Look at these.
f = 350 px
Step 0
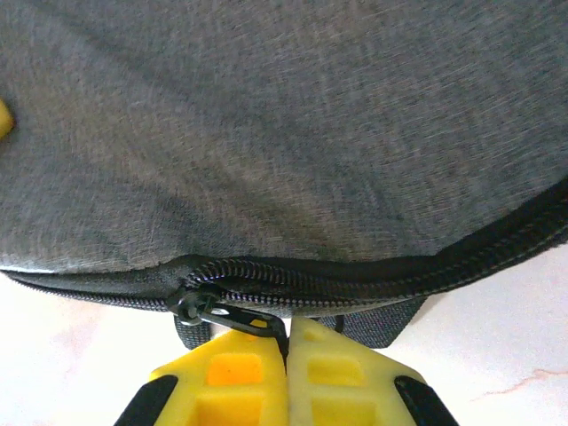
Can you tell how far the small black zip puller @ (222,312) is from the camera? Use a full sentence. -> In camera coordinates, the small black zip puller @ (222,312) has a depth of 0.090 meters.
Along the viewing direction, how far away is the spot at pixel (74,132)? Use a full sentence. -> The z-distance from the camera to the spot at pixel (74,132) is 0.130 meters.
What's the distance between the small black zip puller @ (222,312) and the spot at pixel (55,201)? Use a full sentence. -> The distance from the small black zip puller @ (222,312) to the spot at pixel (55,201) is 0.071 meters.
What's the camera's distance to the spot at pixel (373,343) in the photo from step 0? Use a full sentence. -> The spot at pixel (373,343) in the photo from step 0 sits 0.145 meters from the camera.
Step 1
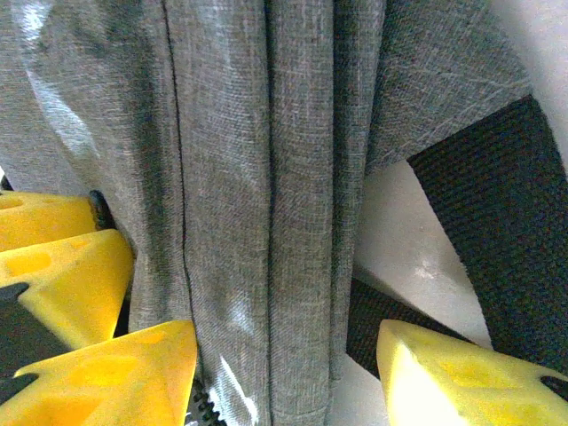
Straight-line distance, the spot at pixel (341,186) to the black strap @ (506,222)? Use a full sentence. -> The distance from the spot at pixel (341,186) to the black strap @ (506,222) is 0.037 meters.
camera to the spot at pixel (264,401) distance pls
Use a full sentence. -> From the lens, the spot at pixel (264,401) is about 0.102 meters away.
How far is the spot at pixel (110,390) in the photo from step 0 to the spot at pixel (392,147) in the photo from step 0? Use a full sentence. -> The 3D distance between the spot at pixel (110,390) in the photo from step 0 and the spot at pixel (392,147) in the photo from step 0 comes to 0.248 meters.
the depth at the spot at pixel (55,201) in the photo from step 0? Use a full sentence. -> The spot at pixel (55,201) in the photo from step 0 sits 0.115 meters from the camera.
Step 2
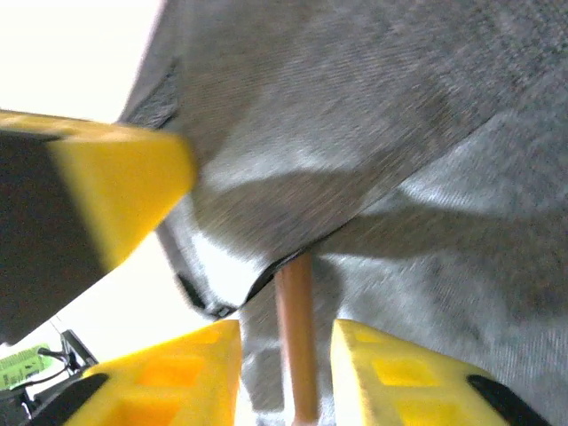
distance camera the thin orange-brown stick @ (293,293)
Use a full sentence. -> From the look of it, the thin orange-brown stick @ (293,293) is 0.110 meters from the camera.
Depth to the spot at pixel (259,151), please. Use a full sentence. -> The spot at pixel (259,151) sits 0.102 meters from the camera.
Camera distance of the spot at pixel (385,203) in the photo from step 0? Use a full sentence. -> The spot at pixel (385,203) in the photo from step 0 has a depth from the camera of 0.105 meters.
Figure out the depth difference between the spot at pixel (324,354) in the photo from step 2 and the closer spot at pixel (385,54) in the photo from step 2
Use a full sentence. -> The range offset of the spot at pixel (324,354) in the photo from step 2 beyond the spot at pixel (385,54) in the photo from step 2 is 0.042 meters.
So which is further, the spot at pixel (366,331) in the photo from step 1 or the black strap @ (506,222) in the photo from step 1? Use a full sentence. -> From the camera's viewpoint, the farther of the spot at pixel (366,331) in the photo from step 1 and the black strap @ (506,222) in the photo from step 1 is the spot at pixel (366,331) in the photo from step 1.
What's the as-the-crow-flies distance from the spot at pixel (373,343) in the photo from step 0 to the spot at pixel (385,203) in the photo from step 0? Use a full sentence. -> Between the spot at pixel (373,343) in the photo from step 0 and the spot at pixel (385,203) in the photo from step 0, the distance is 0.070 meters.
